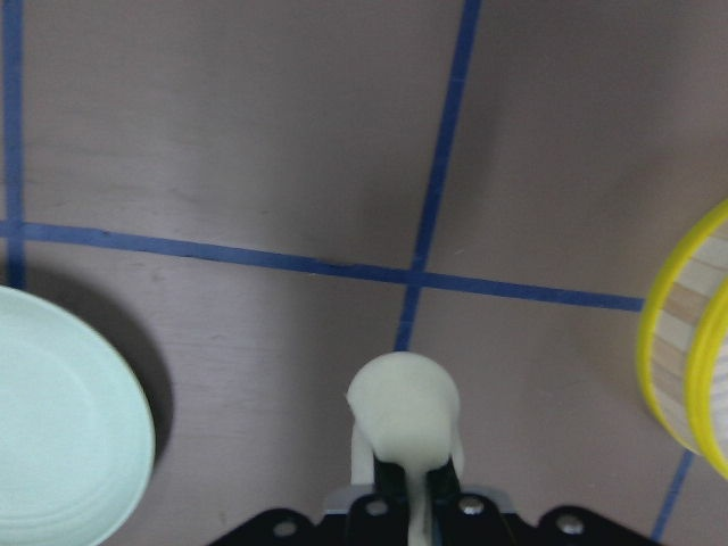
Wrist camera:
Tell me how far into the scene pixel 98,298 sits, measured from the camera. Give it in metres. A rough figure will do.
Looks like 0.32 m.
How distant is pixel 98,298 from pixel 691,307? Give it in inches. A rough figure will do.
~14 in
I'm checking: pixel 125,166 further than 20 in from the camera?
no
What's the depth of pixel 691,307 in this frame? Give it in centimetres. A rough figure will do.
Pixel 691,307 sits about 33 cm away.
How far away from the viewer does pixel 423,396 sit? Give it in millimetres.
The depth is 155 mm.
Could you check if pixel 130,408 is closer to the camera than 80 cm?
yes
